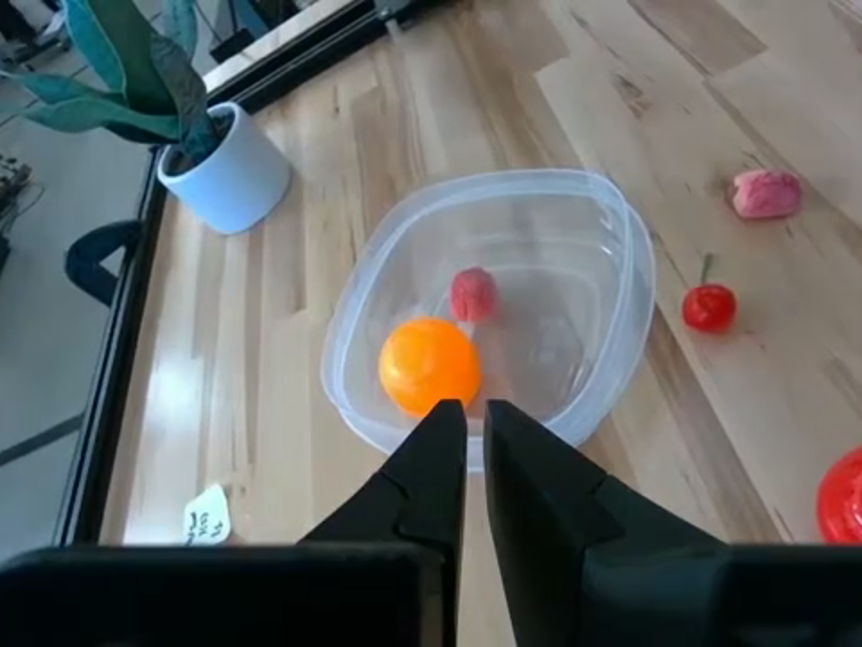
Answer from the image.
Q: How far across, left or right, is the orange ball from the jaws?
A: Left: 12 mm
Q: Give me the side offset to the container located at (539, 225), measured from the fingertips.
A: Right: 57 mm
Q: From the fingertips, how far forward (along the gripper axis) is the orange ball?
A: 176 mm
Q: Give the depth of the container located at (539, 225) relative to the camera.
A: 365 mm
